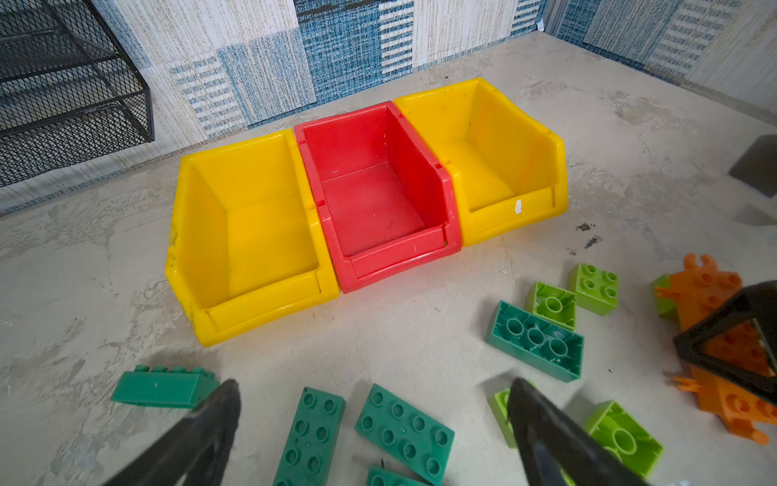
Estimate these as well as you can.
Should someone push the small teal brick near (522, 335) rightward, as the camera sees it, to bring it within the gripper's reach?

No.

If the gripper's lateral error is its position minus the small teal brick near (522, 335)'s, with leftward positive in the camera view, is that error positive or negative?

Positive.

